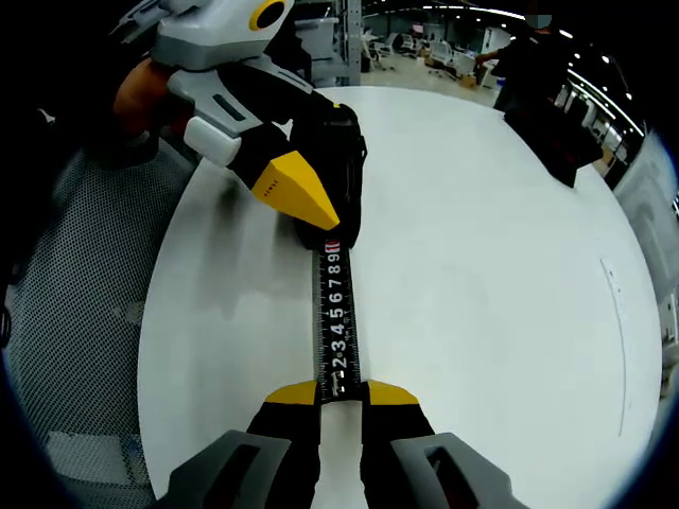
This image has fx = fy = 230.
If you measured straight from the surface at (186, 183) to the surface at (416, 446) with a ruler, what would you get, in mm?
356
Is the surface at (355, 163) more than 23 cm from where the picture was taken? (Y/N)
N
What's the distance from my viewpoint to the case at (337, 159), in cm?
12.4
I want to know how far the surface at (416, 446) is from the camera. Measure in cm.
4.9
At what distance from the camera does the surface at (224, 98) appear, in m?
0.091
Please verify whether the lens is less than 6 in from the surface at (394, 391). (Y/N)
Y
